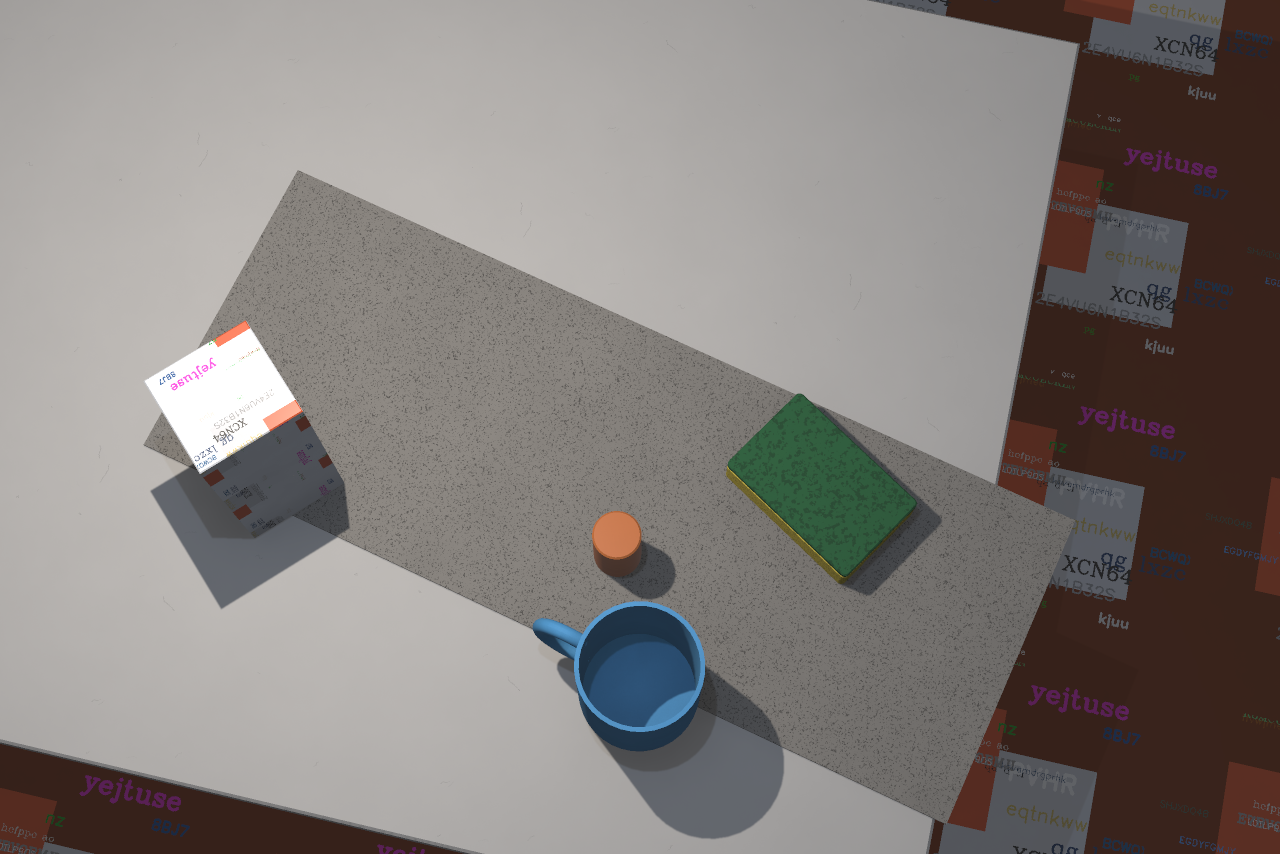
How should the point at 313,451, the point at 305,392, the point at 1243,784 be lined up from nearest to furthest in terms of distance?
the point at 313,451 < the point at 305,392 < the point at 1243,784

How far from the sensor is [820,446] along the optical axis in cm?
136.6

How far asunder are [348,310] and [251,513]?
0.590 ft

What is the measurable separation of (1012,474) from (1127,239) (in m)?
0.314

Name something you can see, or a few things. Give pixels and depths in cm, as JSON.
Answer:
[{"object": "cylinder", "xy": [617, 543], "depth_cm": 131.7}, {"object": "mug", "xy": [633, 672], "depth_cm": 135.1}]

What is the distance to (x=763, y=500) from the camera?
4.456ft

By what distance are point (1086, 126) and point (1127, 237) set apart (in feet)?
0.470

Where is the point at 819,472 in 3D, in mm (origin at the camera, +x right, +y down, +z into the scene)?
(124, 31, 1361)

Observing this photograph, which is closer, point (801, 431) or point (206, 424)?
point (206, 424)

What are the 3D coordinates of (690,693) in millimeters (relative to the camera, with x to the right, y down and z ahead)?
(34, 182, 1347)

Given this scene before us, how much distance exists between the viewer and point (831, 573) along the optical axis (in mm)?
1364

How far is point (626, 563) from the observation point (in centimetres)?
133.4

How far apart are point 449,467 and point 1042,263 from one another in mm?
1067

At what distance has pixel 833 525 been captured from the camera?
135.1cm

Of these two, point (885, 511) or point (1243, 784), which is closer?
point (885, 511)

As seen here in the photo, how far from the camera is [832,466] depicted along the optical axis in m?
1.362

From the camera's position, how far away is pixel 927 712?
1349mm

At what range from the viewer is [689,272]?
143.6 cm
